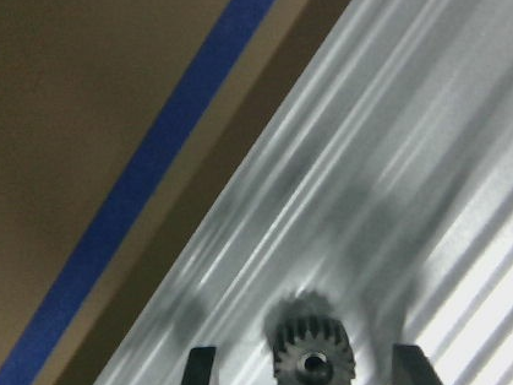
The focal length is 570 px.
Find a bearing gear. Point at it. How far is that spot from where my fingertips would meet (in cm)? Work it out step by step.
Where the fingertips would meet: at (303, 378), depth: about 16.0 cm
Bearing gear: at (312, 351), depth: about 14.6 cm
Ahead = object depth - fingertip depth = 14.6 - 16.0 = -1.4 cm
Right of the fingertips: about 0.1 cm
Down from the fingertips: about -1.2 cm
Total distance = sqrt(ahead^2 + right^2 + down^2) = sqrt((-1.4)^2 + 0.1^2 + (-1.2)^2) = 1.8 cm
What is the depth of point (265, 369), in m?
0.159
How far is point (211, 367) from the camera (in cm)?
14.3
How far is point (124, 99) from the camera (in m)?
0.152
